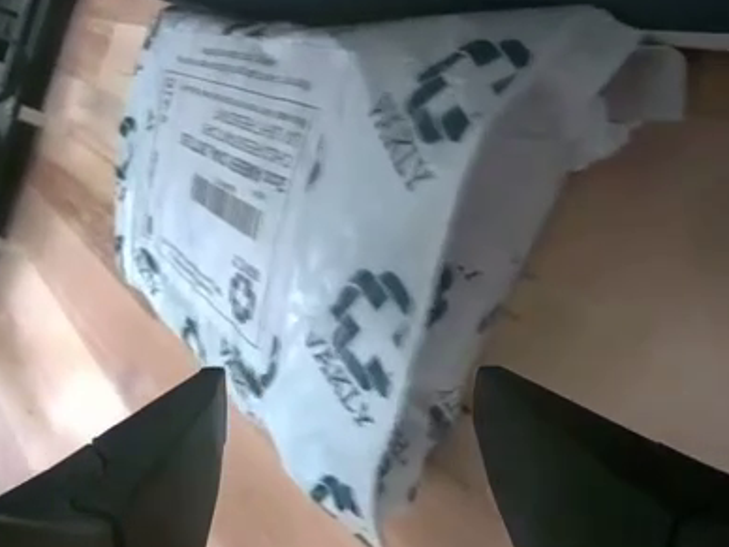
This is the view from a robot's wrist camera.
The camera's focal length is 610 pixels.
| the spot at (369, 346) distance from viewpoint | 120 millimetres |
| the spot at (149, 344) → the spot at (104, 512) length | 233 millimetres |
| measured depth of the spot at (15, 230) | 452 millimetres |
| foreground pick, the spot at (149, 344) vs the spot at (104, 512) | the spot at (104, 512) |
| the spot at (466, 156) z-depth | 105 millimetres |
